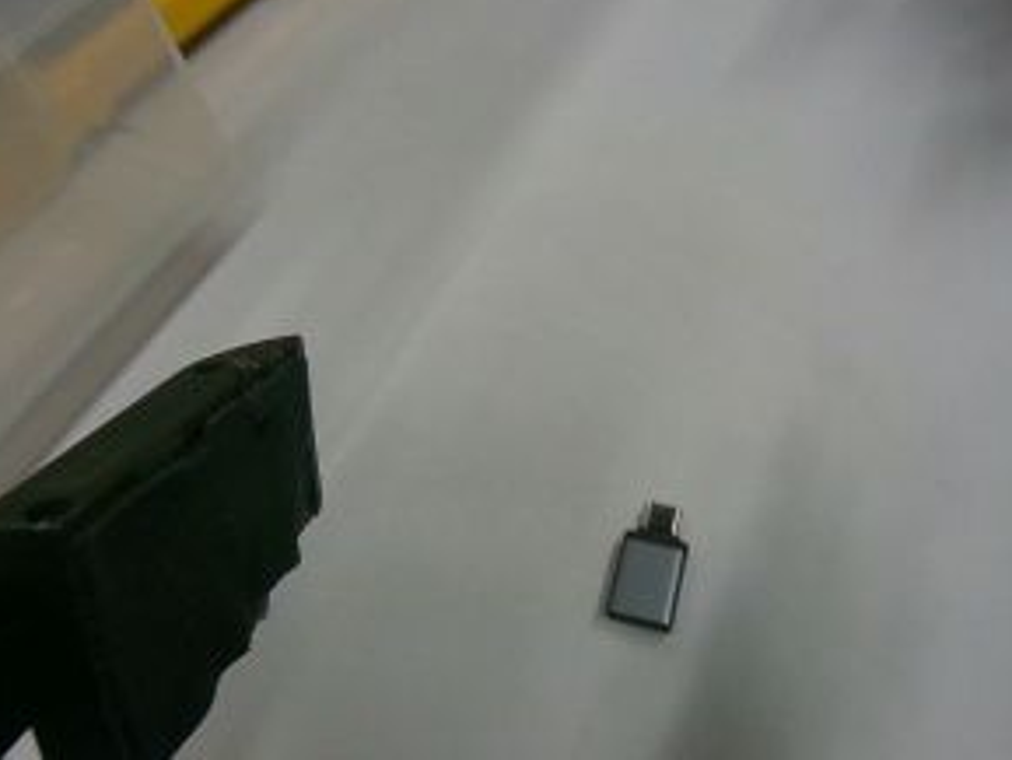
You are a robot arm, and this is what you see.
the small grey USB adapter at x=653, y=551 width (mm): 14
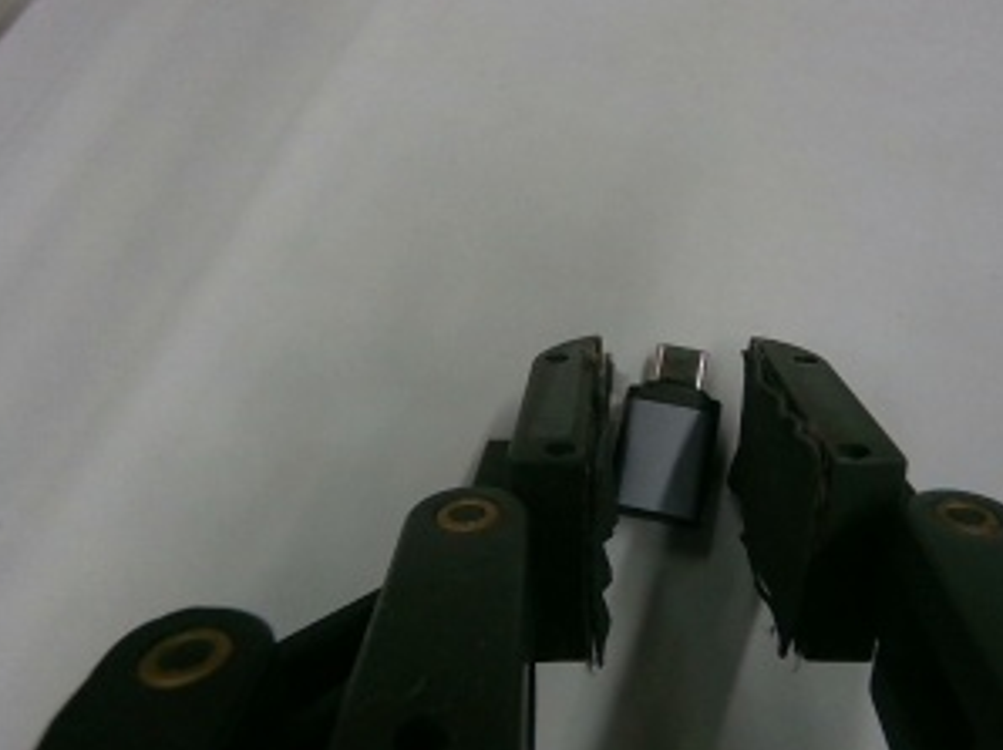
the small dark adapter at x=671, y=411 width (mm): 13
